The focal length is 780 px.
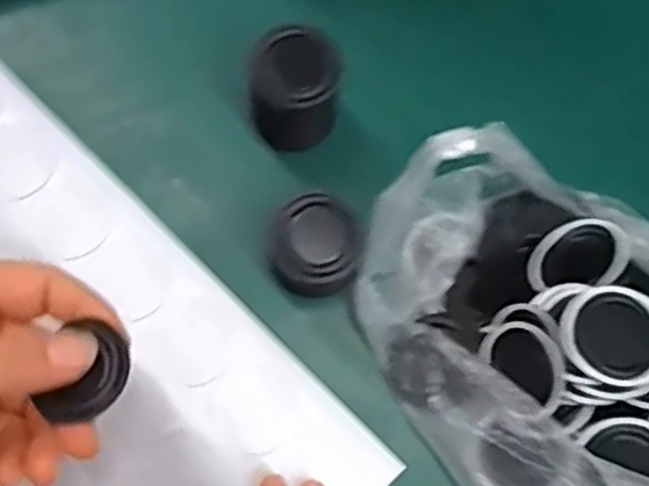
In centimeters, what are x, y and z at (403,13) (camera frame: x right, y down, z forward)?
(4.2, -12.5, 42.7)

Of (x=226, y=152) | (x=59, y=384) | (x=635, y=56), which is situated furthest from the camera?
(x=635, y=56)

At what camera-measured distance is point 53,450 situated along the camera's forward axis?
26.8 cm

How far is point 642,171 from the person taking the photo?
0.449 meters

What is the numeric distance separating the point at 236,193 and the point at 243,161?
0.015 m

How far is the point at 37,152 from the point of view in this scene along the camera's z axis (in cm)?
36.5

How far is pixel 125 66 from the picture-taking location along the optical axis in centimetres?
37.6

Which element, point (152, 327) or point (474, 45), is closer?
point (152, 327)

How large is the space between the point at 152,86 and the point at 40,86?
5.8cm

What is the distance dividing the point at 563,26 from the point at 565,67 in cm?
2.3

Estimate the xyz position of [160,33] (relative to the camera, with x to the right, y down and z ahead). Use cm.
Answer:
(-8.1, -10.4, 37.6)

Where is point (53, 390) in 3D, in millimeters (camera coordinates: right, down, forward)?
(-95, 52, 265)

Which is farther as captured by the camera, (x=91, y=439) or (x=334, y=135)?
(x=334, y=135)

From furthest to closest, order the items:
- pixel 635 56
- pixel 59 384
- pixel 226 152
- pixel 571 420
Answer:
pixel 635 56 > pixel 226 152 > pixel 571 420 > pixel 59 384

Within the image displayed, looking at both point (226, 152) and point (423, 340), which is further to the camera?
point (226, 152)

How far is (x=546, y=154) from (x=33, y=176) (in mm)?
285

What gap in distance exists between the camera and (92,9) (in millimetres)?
381

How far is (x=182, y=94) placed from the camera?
14.64 inches

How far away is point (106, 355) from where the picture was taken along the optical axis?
0.890 ft

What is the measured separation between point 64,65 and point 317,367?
0.194m

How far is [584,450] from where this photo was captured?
0.315 metres

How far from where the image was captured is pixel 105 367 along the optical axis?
27.0 centimetres

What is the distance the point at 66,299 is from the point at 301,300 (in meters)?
0.112
